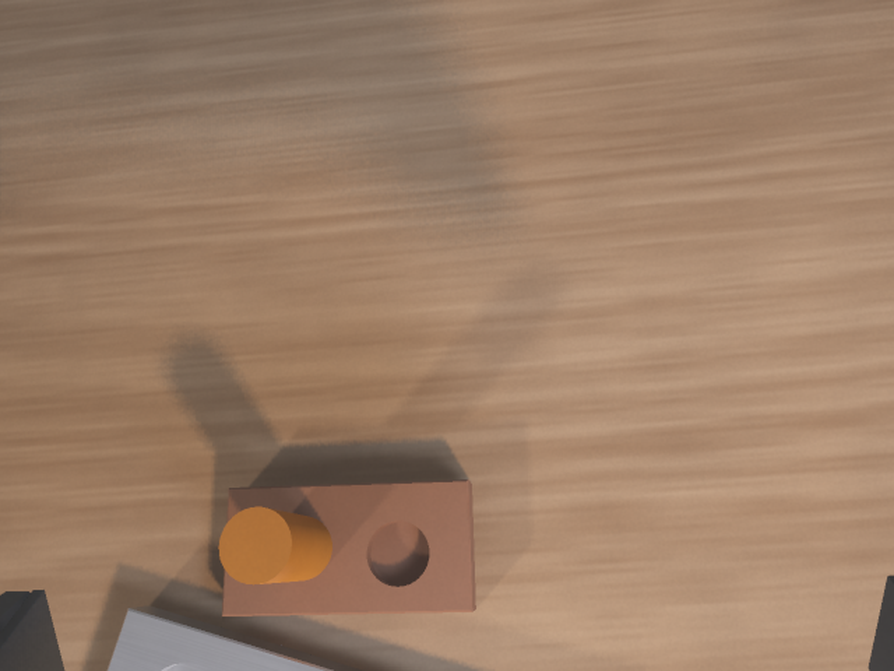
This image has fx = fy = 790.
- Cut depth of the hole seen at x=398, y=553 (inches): 0.2
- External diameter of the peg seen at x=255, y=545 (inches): 0.6
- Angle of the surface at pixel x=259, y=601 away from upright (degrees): 90
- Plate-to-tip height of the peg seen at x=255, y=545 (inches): 1.3
